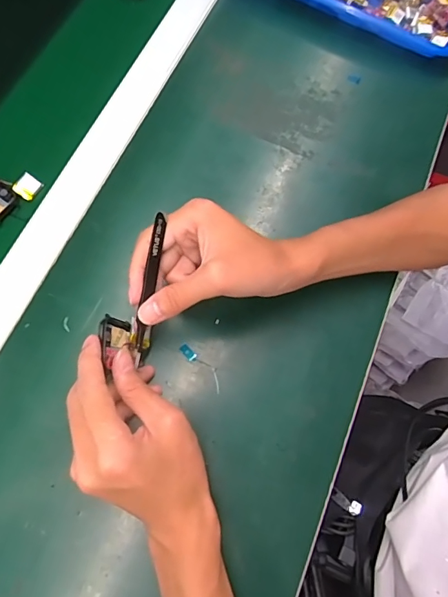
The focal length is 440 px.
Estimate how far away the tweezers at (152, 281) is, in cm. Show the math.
Edges: (162, 212), (137, 350)
Physical size parallel to the image plane ≈ 10.6 cm
Size in pixels = √((162 − 137)² + (350 − 212)²) = 140 px
Distance from the camera = focal length × physical size / size in pixels = 440 × 10.6 / 140 = 33.3 cm
